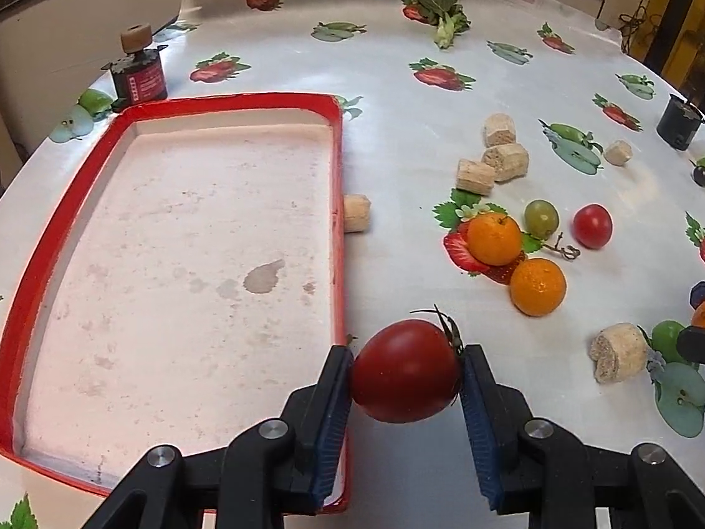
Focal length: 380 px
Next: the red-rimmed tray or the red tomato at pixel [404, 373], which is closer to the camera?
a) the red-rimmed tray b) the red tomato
b)
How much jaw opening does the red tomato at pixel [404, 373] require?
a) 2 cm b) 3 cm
b)
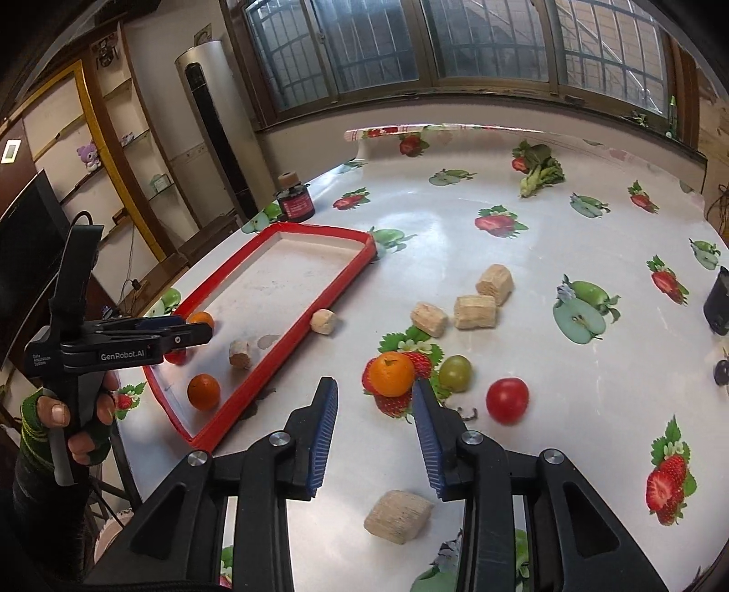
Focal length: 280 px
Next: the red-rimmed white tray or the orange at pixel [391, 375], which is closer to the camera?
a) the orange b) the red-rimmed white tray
a)
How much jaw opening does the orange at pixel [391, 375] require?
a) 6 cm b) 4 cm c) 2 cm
b)
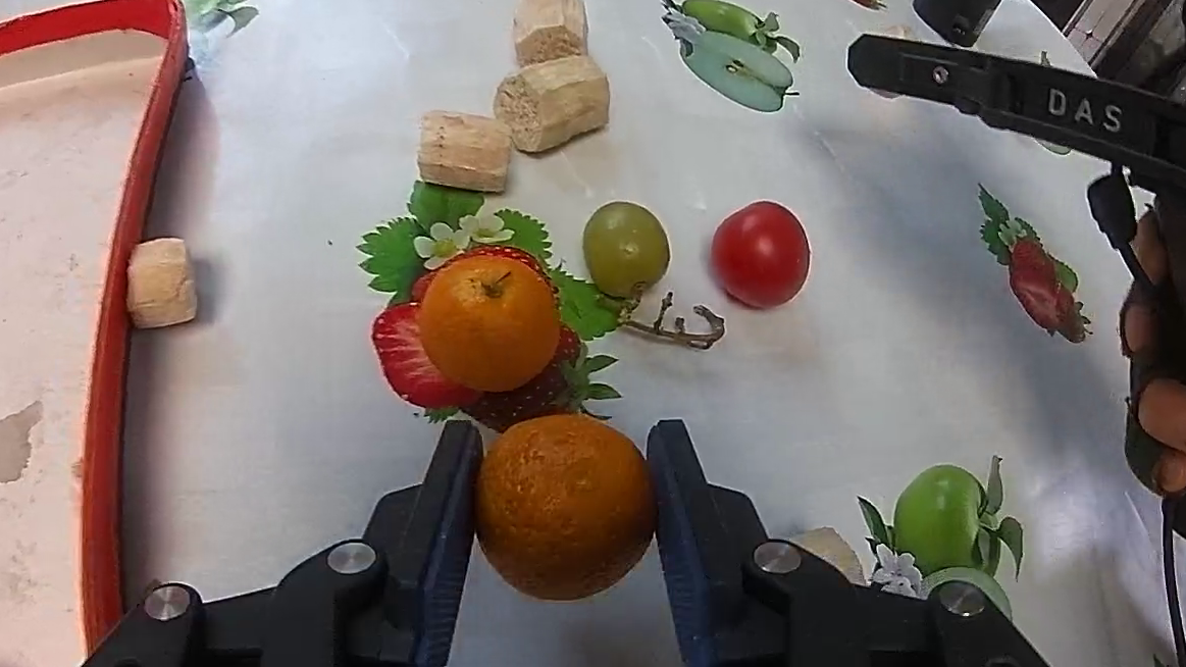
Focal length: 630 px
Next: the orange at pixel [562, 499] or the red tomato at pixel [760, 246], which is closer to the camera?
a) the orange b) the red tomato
a)
